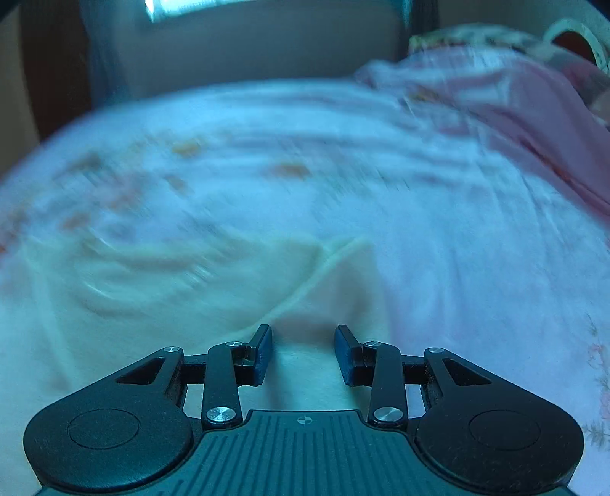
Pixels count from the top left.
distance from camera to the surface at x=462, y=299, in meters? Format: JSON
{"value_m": 0.180}

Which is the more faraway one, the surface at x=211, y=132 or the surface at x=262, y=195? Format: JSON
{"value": "surface at x=211, y=132"}

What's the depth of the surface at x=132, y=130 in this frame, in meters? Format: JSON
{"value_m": 0.570}

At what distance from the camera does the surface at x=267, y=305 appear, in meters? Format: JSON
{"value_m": 0.180}

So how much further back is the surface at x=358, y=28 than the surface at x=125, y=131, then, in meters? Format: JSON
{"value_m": 0.605}

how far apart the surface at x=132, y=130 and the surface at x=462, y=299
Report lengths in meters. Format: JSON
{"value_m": 0.766}

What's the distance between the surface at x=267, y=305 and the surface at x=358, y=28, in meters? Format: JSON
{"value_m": 1.722}

